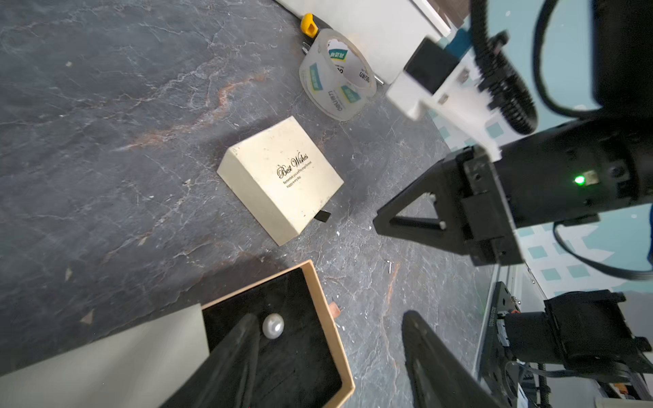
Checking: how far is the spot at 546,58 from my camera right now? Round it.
approx. 45cm

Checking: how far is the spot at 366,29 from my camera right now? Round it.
approx. 36cm

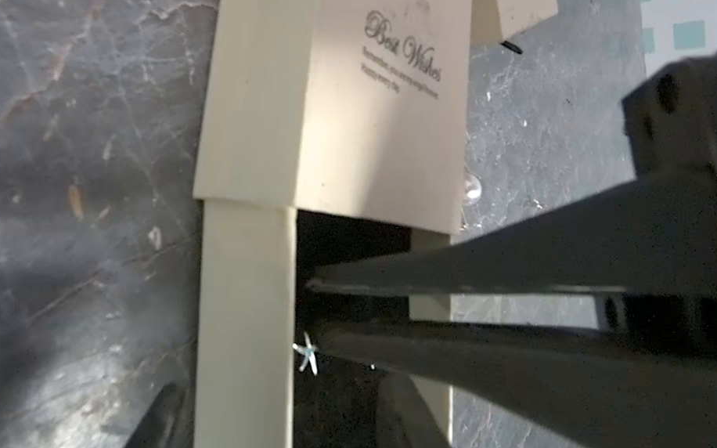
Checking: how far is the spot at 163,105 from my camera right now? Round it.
approx. 12cm

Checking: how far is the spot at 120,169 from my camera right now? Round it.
approx. 11cm

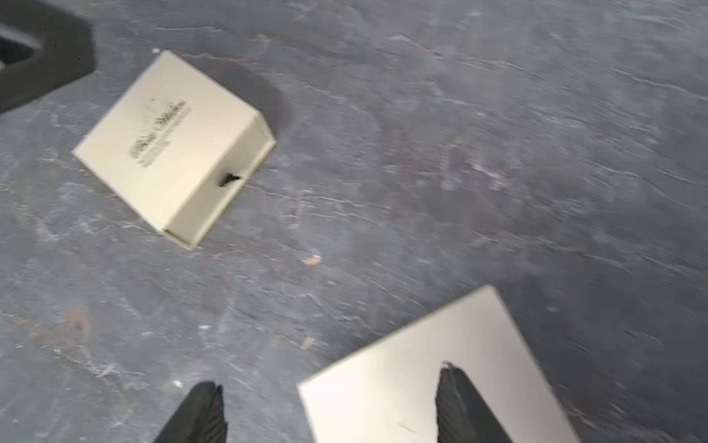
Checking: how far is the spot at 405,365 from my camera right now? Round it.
approx. 20cm

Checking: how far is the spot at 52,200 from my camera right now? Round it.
approx. 28cm

